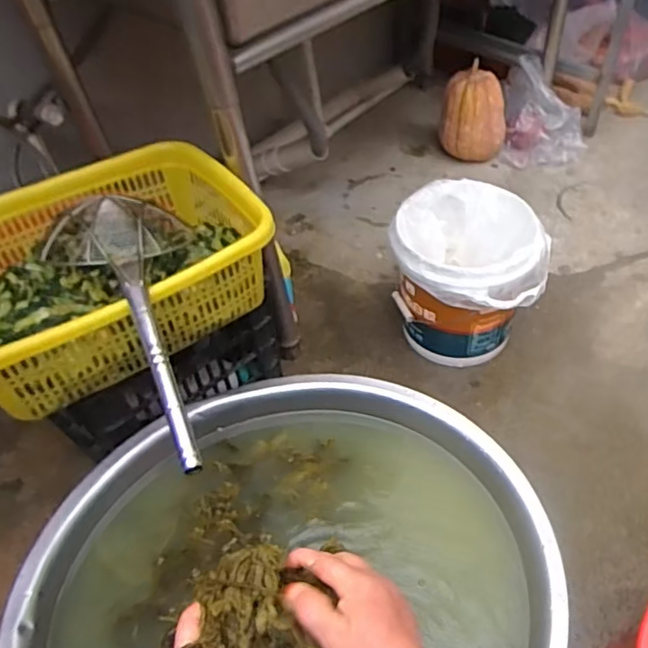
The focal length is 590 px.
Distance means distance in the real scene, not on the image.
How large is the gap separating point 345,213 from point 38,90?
0.648m

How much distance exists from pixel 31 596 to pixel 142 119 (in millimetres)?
1084

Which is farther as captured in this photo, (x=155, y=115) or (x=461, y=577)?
(x=155, y=115)

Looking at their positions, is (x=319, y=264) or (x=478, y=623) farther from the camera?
(x=319, y=264)

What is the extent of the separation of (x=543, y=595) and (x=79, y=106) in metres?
1.082

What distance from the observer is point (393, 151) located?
1711mm

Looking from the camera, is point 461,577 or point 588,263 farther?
point 588,263

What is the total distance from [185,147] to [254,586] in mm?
671

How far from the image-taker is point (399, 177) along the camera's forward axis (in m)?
1.620

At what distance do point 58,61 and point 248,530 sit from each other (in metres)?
0.814

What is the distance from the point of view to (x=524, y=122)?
5.249 ft

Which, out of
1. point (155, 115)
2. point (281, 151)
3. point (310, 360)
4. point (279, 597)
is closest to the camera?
point (279, 597)

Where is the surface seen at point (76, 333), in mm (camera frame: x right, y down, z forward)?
(-277, 20, 759)

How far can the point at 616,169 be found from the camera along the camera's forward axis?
1562 mm

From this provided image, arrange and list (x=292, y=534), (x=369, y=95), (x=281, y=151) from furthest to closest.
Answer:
(x=369, y=95) → (x=281, y=151) → (x=292, y=534)

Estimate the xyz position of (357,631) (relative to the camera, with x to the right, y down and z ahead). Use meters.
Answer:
(0.026, 0.221, 0.401)

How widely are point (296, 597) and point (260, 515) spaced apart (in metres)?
0.428

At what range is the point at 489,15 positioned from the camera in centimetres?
176.9

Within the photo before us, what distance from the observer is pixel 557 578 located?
2.182 feet

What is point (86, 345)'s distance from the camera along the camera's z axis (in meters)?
0.771

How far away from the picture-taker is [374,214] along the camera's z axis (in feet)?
5.011

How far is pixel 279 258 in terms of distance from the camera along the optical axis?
108.0 cm

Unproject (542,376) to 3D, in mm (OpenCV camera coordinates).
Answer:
(439, 108, 1114)
